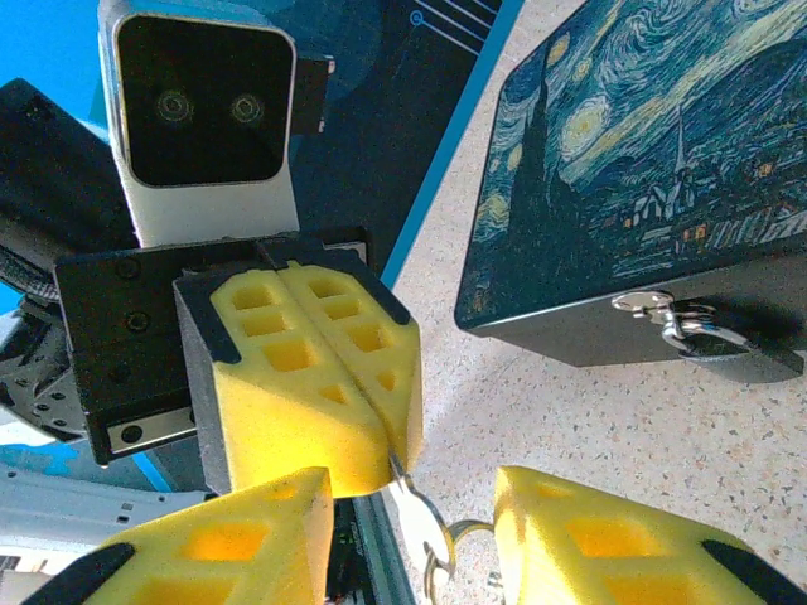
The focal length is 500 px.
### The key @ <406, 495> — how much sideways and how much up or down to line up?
left 1 mm, down 2 mm

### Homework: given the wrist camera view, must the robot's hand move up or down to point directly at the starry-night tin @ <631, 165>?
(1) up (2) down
1

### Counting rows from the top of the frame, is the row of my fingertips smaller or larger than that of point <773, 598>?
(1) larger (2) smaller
2

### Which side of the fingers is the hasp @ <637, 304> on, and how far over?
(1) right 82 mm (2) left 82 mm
1

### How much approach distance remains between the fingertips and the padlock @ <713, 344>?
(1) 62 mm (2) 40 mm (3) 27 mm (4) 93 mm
4

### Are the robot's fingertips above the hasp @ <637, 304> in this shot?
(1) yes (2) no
2

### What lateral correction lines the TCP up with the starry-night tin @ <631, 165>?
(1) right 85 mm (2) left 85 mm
1

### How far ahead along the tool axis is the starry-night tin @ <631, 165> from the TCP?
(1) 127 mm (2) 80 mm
1

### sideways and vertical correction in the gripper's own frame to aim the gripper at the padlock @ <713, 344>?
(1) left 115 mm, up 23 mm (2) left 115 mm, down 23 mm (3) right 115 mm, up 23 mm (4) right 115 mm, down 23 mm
4

